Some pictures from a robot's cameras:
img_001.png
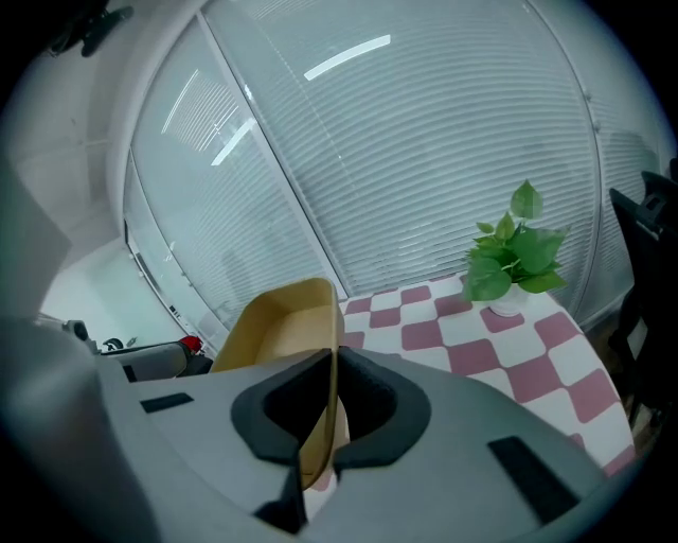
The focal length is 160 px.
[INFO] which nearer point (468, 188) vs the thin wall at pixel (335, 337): the thin wall at pixel (335, 337)
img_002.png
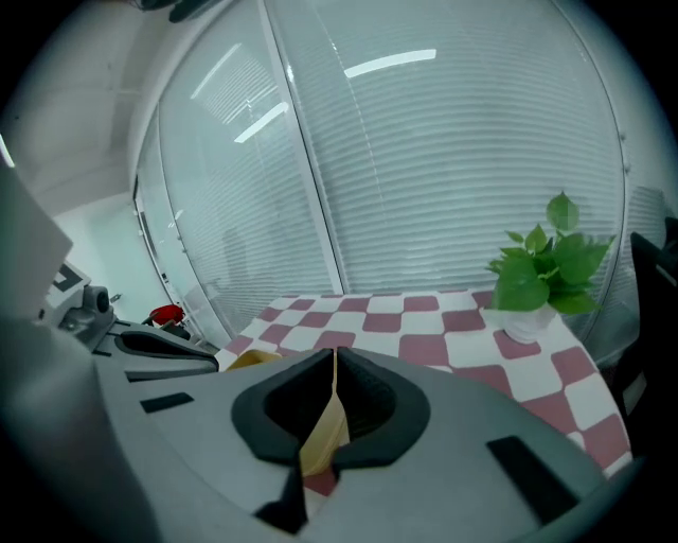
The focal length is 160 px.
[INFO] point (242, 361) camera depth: 0.26 meters
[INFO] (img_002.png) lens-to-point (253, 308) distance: 0.78 meters
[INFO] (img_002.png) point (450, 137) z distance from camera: 0.26 meters
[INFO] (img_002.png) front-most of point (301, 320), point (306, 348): point (306, 348)
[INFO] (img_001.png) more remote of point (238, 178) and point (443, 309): point (238, 178)
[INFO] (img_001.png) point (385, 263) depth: 0.49 meters
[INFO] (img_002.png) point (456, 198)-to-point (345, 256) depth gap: 0.17 meters
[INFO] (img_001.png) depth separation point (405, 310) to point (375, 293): 0.12 meters
